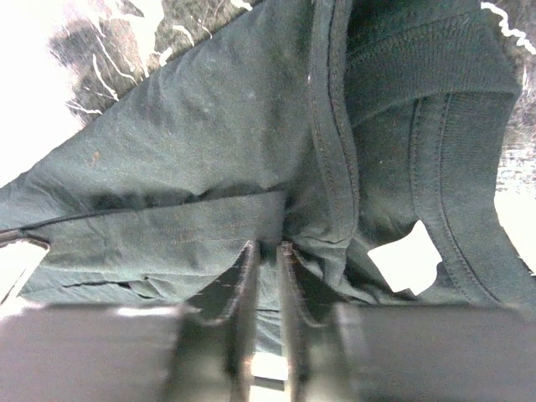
### Check whether the width of the small white neck label at (406, 261) is under 2.3 inches. (Y/N)
Y

### what depth is the cloth at (244, 142) at
In inches, please. Leave out the unit.
5

